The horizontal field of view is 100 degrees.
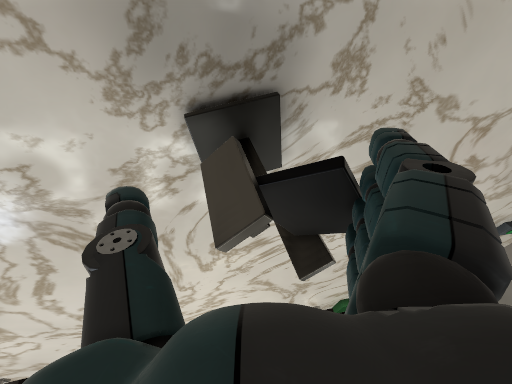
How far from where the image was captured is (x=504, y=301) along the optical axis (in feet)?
7.114

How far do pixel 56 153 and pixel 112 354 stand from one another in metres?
0.379

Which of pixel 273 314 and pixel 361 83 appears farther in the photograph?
pixel 361 83

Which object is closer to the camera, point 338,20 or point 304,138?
point 338,20

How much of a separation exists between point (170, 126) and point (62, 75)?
0.410ft

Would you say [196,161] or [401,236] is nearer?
[401,236]

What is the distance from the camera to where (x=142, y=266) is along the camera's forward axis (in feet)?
0.315

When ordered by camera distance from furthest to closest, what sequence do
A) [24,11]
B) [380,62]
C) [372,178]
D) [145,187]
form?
1. [145,187]
2. [380,62]
3. [24,11]
4. [372,178]

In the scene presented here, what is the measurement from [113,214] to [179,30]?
8.87 inches

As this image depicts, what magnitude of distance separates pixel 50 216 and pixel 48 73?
10.36 inches

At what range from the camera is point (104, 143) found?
0.313 m

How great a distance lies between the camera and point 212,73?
0.918 ft

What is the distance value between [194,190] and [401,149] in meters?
0.365

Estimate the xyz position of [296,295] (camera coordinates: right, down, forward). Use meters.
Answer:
(0.199, 0.509, 1.052)

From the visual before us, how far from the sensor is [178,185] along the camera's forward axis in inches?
15.70

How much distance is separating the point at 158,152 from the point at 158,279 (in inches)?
11.46

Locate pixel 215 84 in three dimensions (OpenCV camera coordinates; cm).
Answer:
(-5.5, -14.6, 29.0)

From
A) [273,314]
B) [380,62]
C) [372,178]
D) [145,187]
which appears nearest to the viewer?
[273,314]

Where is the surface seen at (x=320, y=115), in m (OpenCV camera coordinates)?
(0.109, -0.129, 0.361)

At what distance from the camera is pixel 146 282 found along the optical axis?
8.9 cm

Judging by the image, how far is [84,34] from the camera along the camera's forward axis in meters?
0.226

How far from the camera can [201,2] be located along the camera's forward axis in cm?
22.9

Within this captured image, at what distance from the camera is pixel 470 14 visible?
0.985 feet
